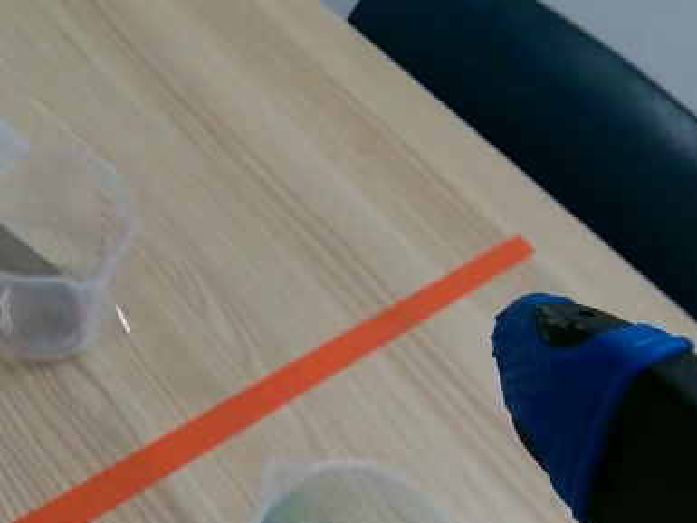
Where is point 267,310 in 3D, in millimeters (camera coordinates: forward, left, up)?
(438, 51, -31)

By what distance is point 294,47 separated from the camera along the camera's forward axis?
0.635 m

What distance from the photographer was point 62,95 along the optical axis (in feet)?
1.662

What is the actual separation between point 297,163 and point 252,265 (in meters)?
0.110

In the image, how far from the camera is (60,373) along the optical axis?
1.202 feet

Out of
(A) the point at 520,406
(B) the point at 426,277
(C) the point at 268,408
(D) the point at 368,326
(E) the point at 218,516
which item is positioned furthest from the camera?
(B) the point at 426,277

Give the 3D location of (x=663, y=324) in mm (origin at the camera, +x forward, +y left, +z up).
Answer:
(542, -229, -47)

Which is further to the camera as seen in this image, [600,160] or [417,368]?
[600,160]

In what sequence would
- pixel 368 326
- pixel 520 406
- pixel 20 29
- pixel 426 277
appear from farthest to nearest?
1. pixel 20 29
2. pixel 426 277
3. pixel 368 326
4. pixel 520 406

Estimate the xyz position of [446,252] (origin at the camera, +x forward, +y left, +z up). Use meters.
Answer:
(0.523, -0.069, 0.006)

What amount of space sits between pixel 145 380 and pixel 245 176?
0.606 feet

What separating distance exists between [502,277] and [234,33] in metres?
0.313

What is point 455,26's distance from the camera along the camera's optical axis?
0.666m

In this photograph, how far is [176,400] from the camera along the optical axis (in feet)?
1.242

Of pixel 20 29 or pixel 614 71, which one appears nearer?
pixel 20 29

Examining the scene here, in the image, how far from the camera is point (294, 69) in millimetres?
613

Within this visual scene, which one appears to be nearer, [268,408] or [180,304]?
[268,408]

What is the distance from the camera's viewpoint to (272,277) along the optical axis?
45.7 centimetres

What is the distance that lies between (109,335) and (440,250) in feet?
0.804

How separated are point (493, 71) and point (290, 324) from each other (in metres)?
0.342

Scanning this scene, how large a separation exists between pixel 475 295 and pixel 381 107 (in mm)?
200

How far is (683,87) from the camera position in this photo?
1.177 meters

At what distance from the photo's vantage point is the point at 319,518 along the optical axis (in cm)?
31.5
